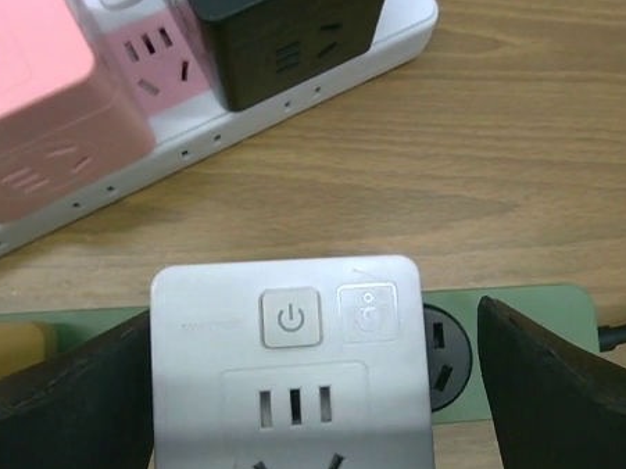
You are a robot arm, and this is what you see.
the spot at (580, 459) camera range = 8 centimetres
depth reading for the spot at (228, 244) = 21 centimetres
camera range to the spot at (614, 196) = 23 centimetres
